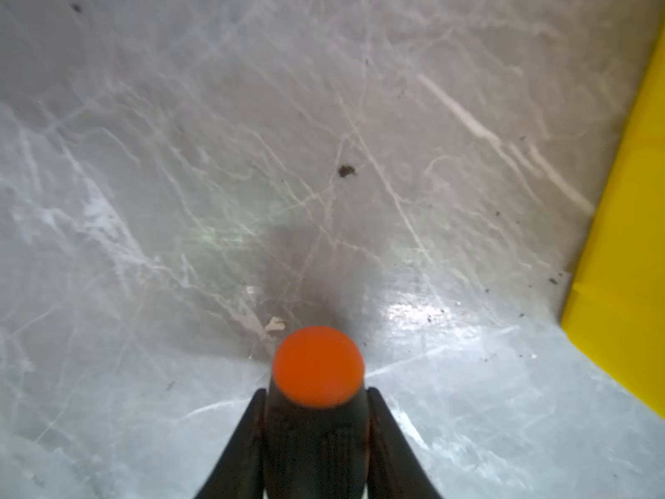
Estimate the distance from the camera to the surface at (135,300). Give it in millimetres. 105 mm
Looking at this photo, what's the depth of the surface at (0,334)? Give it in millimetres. 107 mm
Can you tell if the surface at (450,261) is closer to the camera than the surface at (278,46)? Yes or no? No
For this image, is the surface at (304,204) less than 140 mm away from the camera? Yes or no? Yes
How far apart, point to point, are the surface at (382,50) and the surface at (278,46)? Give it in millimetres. 32 mm
